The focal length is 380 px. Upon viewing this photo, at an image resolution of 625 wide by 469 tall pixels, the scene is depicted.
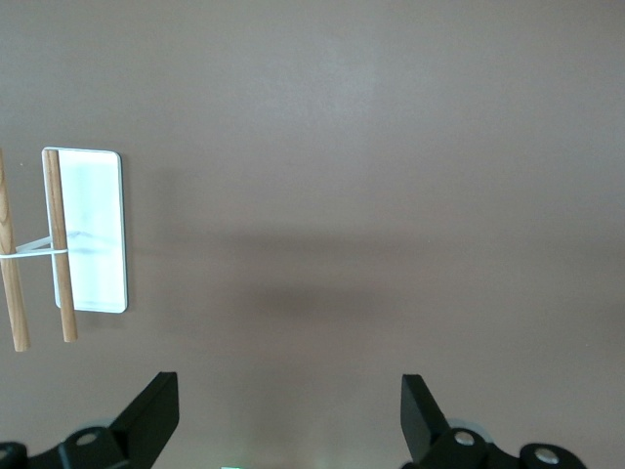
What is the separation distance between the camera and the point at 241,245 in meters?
0.55

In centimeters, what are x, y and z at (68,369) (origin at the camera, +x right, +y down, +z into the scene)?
(-40.0, 21.3, 60.9)

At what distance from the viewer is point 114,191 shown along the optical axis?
0.53 meters

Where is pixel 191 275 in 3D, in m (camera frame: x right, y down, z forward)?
(-0.184, 0.054, 0.563)

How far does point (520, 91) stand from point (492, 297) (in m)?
0.29

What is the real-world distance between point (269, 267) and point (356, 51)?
315mm

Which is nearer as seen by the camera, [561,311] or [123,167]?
[123,167]

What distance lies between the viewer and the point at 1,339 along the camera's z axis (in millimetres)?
597

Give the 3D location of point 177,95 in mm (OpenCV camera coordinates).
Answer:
(-184, -191, 500)

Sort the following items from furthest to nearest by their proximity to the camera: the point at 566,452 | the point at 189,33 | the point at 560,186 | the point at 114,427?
the point at 560,186 → the point at 189,33 → the point at 114,427 → the point at 566,452

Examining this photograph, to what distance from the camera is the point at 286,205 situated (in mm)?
533

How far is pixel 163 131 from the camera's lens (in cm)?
51.3

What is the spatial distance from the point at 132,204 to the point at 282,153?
228mm

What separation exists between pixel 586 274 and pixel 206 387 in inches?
23.80

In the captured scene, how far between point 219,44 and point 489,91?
13.99 inches

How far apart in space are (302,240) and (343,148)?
0.14 metres

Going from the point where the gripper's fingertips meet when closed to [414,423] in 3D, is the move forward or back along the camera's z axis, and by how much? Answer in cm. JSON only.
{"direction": "back", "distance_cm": 3.6}

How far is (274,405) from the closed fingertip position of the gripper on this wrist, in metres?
0.50

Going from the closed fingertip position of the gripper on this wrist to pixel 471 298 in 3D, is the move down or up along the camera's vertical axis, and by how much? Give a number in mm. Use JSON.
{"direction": "down", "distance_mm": 26}

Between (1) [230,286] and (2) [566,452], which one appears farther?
(1) [230,286]

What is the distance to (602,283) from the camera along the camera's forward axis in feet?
1.80

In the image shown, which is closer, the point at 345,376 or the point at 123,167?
the point at 123,167

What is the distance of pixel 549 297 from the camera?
556 millimetres

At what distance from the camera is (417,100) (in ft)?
1.62

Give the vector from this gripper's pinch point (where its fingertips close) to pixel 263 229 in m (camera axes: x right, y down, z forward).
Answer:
(-0.065, -0.076, 0.378)

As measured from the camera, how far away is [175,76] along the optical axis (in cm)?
49.5

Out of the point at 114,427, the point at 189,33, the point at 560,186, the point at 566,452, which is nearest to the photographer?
the point at 566,452
